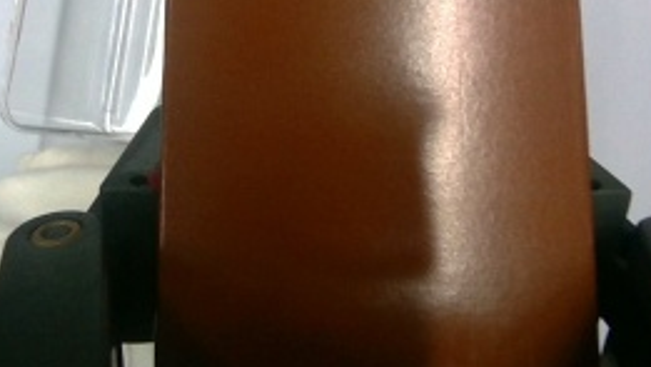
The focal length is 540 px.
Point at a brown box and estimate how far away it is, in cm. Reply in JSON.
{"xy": [372, 121], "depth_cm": 7.1}
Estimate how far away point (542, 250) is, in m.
0.070
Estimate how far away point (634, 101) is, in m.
0.233
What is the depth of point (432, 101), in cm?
7.1
